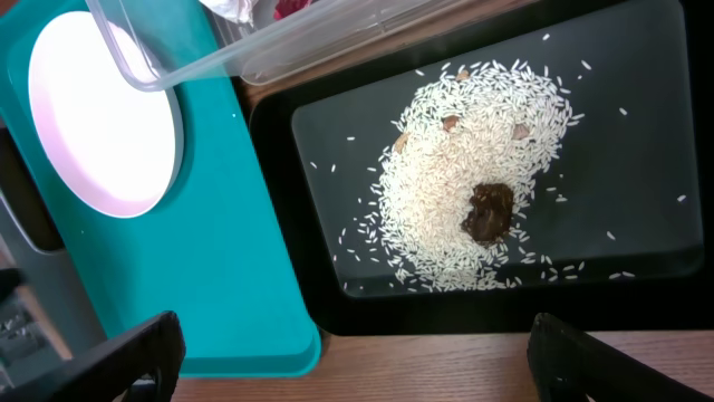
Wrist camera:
Input: Quick one: depth of point (395, 112)?
A: 10.1 inches B: 5.2 inches
Output: A
Input: If I'm looking through this camera, how far away is point (388, 257)?
A: 11.5 inches B: 20.5 inches
Output: A
Input: please estimate depth for point (575, 360)
A: 2.0 inches B: 3.0 inches
Output: B
Input: Depth estimate for point (204, 287), please.
A: 25.9 inches B: 14.9 inches
Output: B
Input: Please estimate how far point (204, 287) lies from point (388, 257).
A: 4.8 inches B: 14.1 inches C: 8.3 inches
Output: C
